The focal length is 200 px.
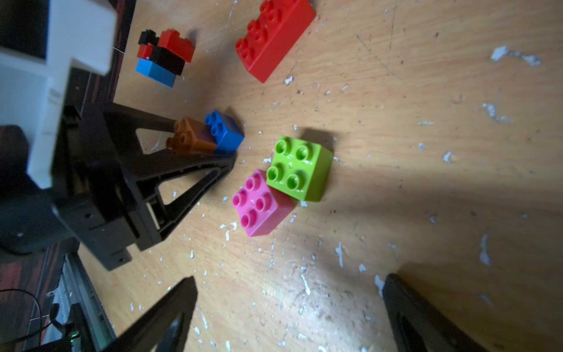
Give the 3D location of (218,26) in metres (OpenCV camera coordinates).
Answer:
(-0.078, -0.164, 0.234)

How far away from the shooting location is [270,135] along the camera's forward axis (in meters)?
0.16

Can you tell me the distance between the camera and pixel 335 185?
0.394ft

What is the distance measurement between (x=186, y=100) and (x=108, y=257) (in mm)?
183

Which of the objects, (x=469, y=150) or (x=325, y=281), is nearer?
(x=469, y=150)

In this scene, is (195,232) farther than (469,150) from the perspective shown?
Yes

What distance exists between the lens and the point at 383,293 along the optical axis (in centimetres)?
9.7

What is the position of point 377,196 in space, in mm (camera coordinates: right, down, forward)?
(50, 11, 106)

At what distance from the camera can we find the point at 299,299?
0.12 metres

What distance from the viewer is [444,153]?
0.09 metres

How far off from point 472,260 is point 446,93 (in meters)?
0.07

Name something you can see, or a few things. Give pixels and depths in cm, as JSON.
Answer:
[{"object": "pink brick", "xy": [259, 204], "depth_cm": 12.6}]

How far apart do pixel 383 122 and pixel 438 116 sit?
0.079 ft

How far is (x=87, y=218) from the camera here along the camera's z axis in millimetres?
117

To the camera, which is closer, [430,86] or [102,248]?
[430,86]

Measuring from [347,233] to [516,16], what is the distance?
0.12 metres

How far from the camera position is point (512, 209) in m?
0.08

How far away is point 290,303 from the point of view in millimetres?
126
